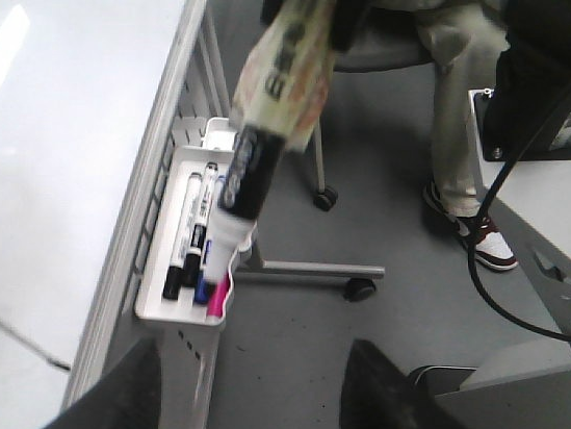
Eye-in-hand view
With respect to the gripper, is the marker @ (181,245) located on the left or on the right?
My answer: left.
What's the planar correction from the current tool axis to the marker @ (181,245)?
It's 6.5 cm left and 12.3 cm down.
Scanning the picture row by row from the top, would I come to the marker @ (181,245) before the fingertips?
Yes.
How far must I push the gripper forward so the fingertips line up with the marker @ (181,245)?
About 37.9 cm, forward only.
